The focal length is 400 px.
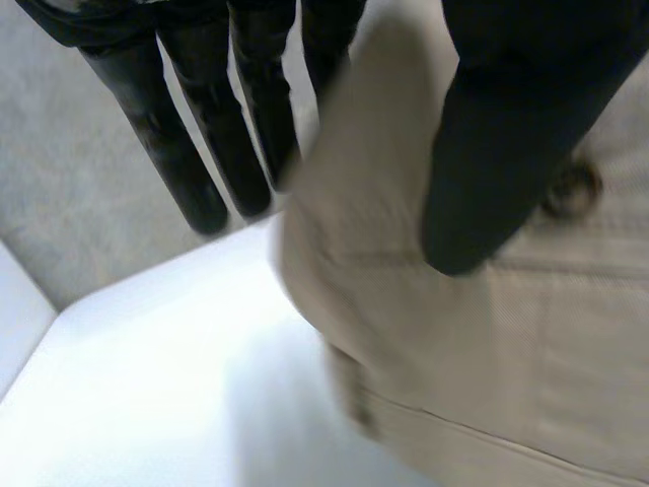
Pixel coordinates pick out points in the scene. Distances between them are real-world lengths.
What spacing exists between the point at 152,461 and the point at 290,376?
0.115 meters

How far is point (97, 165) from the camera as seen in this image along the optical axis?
0.589m

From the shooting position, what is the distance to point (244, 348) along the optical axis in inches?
14.63

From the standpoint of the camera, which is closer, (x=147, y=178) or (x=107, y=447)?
(x=107, y=447)

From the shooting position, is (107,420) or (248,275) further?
(248,275)

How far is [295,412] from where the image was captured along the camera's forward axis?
286 mm

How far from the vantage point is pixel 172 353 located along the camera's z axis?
40.2 cm

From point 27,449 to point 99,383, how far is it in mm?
74

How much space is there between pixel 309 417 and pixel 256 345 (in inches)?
4.34

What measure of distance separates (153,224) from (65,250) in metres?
0.138

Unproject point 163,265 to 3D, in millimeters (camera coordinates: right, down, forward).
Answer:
(-266, 30, 653)

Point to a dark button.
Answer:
[573, 188]

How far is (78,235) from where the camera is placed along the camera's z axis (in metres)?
0.617

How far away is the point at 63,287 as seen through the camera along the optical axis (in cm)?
63.8

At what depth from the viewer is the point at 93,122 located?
56.7 cm

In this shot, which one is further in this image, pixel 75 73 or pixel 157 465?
pixel 75 73

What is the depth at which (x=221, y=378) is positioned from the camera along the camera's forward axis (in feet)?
1.120

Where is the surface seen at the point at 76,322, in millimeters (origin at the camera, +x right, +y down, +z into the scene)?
(-356, 108, 565)
